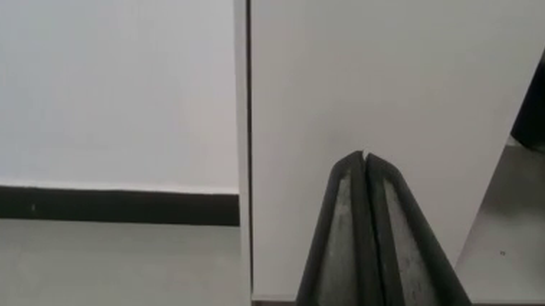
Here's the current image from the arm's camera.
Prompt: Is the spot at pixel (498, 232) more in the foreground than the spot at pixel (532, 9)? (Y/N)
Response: N

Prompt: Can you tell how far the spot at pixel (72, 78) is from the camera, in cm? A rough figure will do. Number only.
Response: 73

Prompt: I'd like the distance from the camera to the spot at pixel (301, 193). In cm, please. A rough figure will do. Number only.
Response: 47

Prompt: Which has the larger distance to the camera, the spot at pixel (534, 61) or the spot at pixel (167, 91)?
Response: spot at pixel (167, 91)

